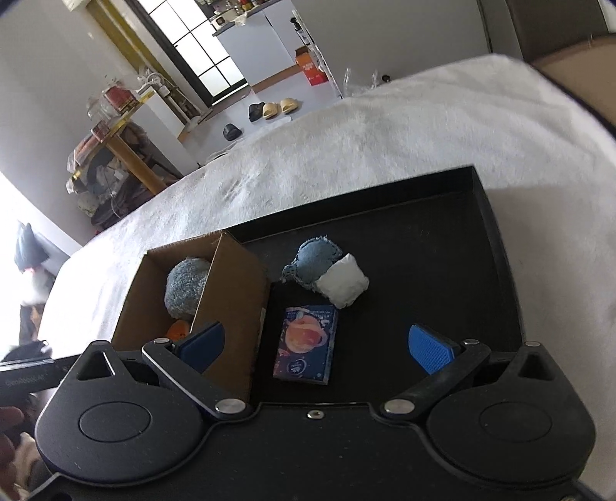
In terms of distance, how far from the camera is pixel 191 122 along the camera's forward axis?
2522 millimetres

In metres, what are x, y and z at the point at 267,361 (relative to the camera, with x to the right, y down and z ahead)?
(-0.046, 0.100, 0.253)

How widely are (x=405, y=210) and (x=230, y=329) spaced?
0.203m

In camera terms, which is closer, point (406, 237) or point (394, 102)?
point (406, 237)

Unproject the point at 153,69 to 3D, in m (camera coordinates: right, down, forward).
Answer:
(-1.669, -1.896, 2.103)

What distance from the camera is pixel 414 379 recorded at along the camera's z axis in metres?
0.188

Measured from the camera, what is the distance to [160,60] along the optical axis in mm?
2087

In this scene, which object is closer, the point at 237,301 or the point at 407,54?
the point at 237,301

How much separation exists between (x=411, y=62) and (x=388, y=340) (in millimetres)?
1388

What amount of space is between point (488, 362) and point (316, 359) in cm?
16.4

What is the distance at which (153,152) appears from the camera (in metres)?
1.352

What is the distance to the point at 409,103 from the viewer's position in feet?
1.321

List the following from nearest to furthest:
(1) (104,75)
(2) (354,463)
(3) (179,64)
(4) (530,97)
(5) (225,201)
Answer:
1. (2) (354,463)
2. (4) (530,97)
3. (5) (225,201)
4. (1) (104,75)
5. (3) (179,64)

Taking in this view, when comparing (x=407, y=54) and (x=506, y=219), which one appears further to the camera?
(x=407, y=54)

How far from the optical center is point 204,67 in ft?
7.520

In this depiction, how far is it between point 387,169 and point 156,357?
0.335 meters

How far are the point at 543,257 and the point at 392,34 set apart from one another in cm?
130.5

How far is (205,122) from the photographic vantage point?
2.406 m

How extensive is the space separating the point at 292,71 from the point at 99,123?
1.838 m

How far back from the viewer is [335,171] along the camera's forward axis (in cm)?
38.8

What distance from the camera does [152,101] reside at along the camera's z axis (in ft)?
6.608

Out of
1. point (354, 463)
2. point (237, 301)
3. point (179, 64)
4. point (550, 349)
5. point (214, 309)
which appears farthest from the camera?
point (179, 64)

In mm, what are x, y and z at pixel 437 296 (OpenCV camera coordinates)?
(99, 34, 217)
